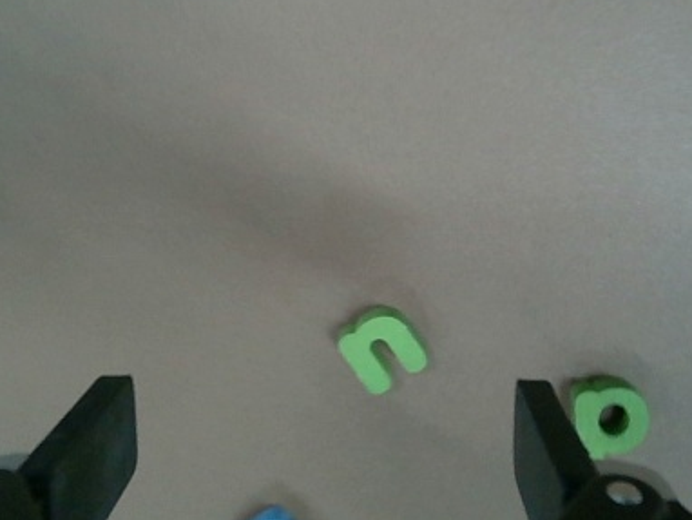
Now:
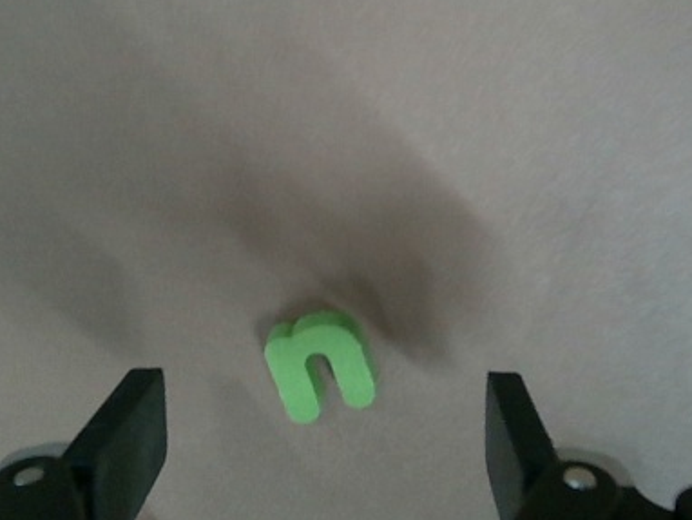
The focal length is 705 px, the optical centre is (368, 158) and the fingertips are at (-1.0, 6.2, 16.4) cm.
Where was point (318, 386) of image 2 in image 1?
[385, 364]
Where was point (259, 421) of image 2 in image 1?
[340, 393]
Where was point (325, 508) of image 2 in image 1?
[414, 456]
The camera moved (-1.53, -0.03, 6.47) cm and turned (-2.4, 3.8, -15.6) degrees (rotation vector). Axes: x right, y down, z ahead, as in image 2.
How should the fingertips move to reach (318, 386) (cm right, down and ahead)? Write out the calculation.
In image 1: (385, 364)
Lens distortion: small
Corrected for the turn = (385, 364) rotated by (2.4, -3.8, 15.6) degrees = (287, 324)
Shift in y = 324 - 386 = -62 px
Pixels from centre = 324 - 158 = 166 px
Depth = (focal length × move down - pixels from centre × move ahead) / shift = (705 × (-0.03) - 166 × 6.47) / (-62) = (-21.15 - 1074.02) / (-62) = -1095.17 / (-62) = 17.7 cm
Right of the camera = (x - centre x) × depth / focal length = (318 - 368) × 17.7 / 705 = -1.3 cm
Down from the camera = (y - centre y) × depth / focal length = (386 - 158) × 17.7 / 705 = 5.7 cm
From the fingertips = (right, down, depth) - fingertips = (-1.3, 5.7, 17.7) - (-1.0, 6.2, 16.4) = (-0.3, -0.5, 1.3) cm
Is that point where the fingertips would close? maybe
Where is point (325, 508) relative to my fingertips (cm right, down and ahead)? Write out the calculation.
In image 1: (414, 456)
Lens distortion: small
Corrected for the turn = (414, 456) rotated by (2.4, -3.8, 15.6) degrees = (291, 418)
Shift in y = 418 - 508 = -90 px
Pixels from centre = 418 - 158 = 260 px
Depth = (focal length × move down - pixels from centre × move ahead) / shift = (705 × (-0.03) - 260 × 6.47) / (-90) = (-21.15 - 1682.2) / (-90) = -1703.35 / (-90) = 18.9 cm
Right of the camera = (x - centre x) × depth / focal length = (325 - 368) × 18.9 / 705 = -1.2 cm
Down from the camera = (y - centre y) × depth / focal length = (508 - 158) × 18.9 / 705 = 9.4 cm
From the fingertips = (right, down, depth) - fingertips = (-1.2, 9.4, 18.9) - (-1.0, 6.2, 16.4) = (-0.2, 3.2, 2.5) cm
Is that point where the fingertips would close? no
